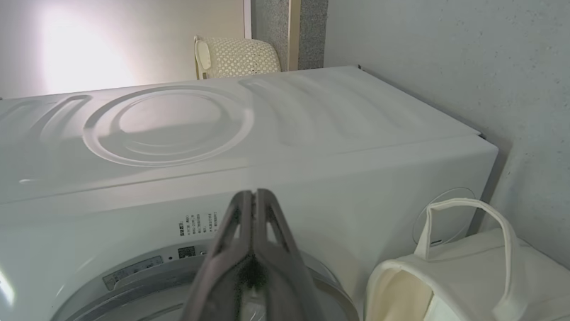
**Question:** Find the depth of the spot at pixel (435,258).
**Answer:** 0.460 m

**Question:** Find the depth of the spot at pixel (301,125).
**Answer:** 0.561 m

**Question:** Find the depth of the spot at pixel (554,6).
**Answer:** 0.451 m

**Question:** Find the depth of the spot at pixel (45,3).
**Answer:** 0.988 m

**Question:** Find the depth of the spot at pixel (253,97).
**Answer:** 0.659 m

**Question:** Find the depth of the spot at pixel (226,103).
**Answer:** 0.619 m

